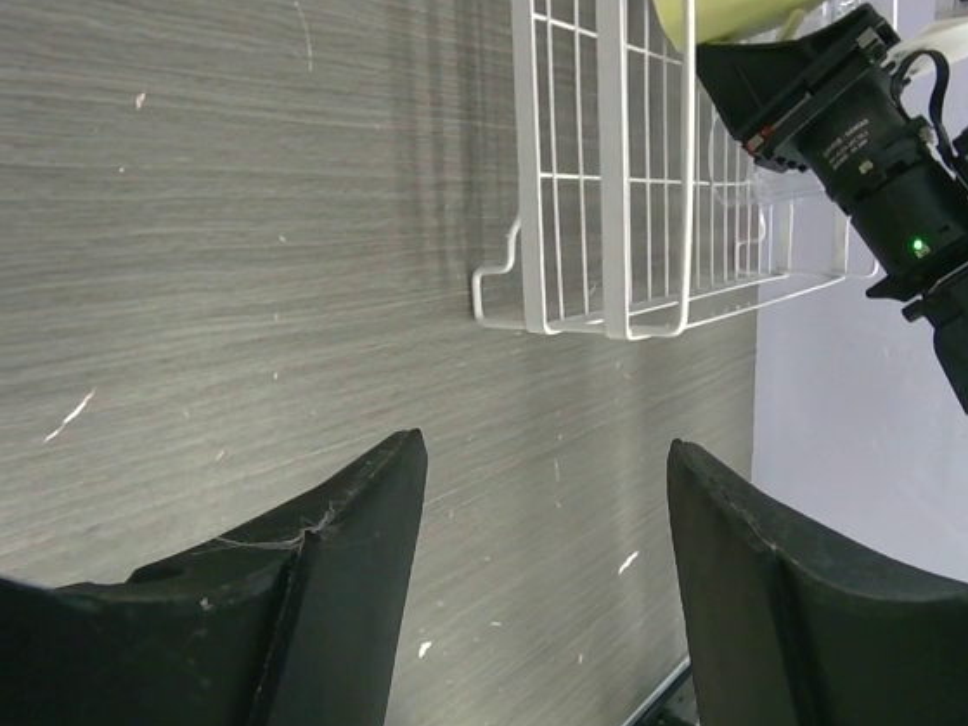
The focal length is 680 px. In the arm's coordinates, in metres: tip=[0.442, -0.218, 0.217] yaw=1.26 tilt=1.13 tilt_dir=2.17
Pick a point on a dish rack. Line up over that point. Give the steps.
Dish rack: at (651, 233)
Going straight down, the gripper lands at: (155, 385)
Gap right in the image ≈ 0.388 m
Gap up in the image ≈ 0.099 m
Image right, in the arm's axes = (cos(yaw), sin(yaw)) = (cos(1.26), sin(1.26)) = (0.306, 0.952)
Image up, in the arm's axes = (-sin(yaw), cos(yaw)) = (-0.952, 0.306)
Move = gap right × image right + gap up × image up = 0.388 × (0.306, 0.952) + 0.099 × (-0.952, 0.306) = (0.024, 0.400) m
Goal = tip + move = (0.442, -0.218) + (0.024, 0.400) = (0.466, 0.182) m
Length of the move = √(0.024² + 0.400²) = 0.401 m
Lined up already (within 0.02 m)? 0.401 ≥ 0.02, so no
